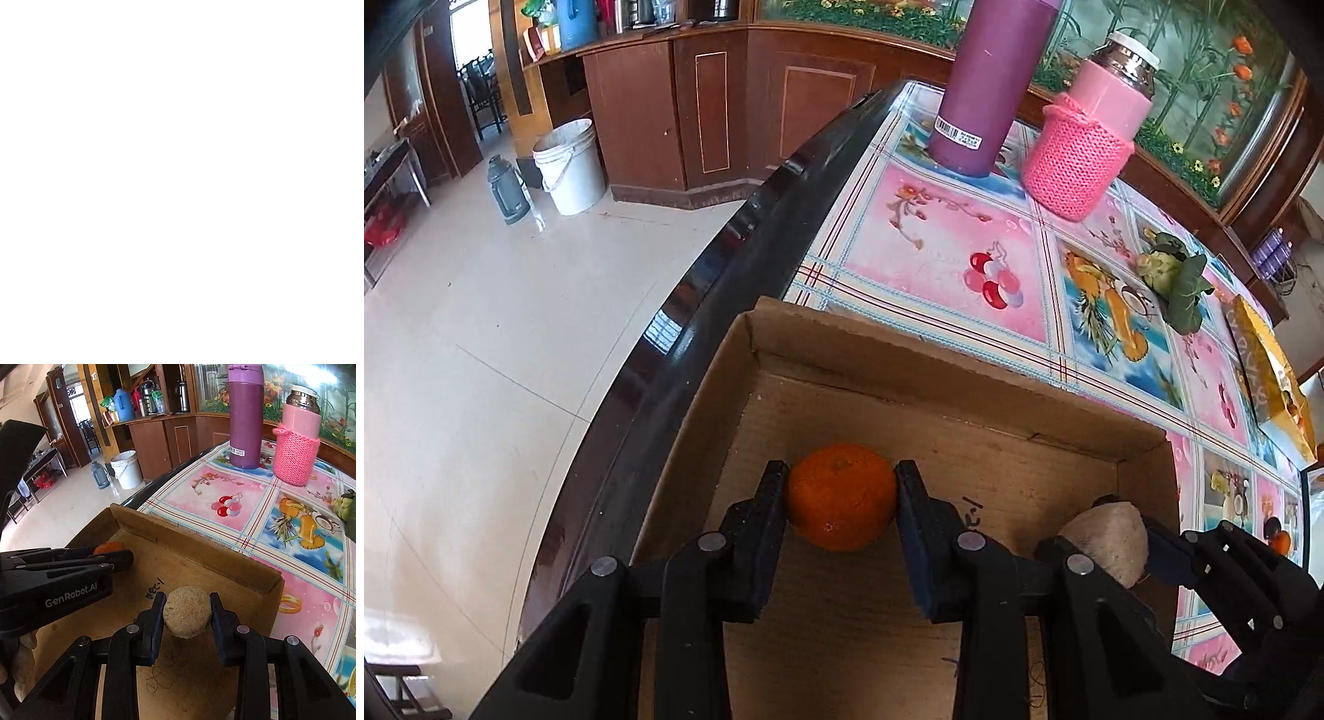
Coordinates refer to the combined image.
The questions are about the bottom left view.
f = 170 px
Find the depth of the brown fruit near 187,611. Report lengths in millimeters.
About 91 mm from the camera.
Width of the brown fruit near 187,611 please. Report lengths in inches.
It measures about 1.1 in.
